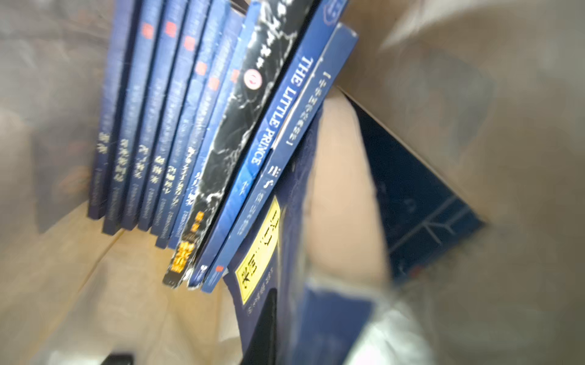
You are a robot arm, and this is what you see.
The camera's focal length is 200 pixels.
[request] Along the viewing direction, how far away is the spot at pixel (80,57)?
[reply] 12.7 centimeters.
[request] In this image, is the spot at pixel (146,28) over 5 centimeters away from the camera?
[reply] Yes.
[request] Measure the spot at pixel (288,74) to the spot at pixel (288,325), straight line.
[reply] 8.8 centimeters.
[request] Please estimate how far the spot at pixel (83,42) lies from the spot at pixel (80,57).
[reply] 1.0 centimeters.
[request] How far apart are the spot at pixel (452,116) and the spot at pixel (175,133) in real space, point to point?
[reply] 16.6 centimeters.
[request] Please tell me the depth of the spot at pixel (288,325) as seen from the camera.
[reply] 6.4 centimeters.
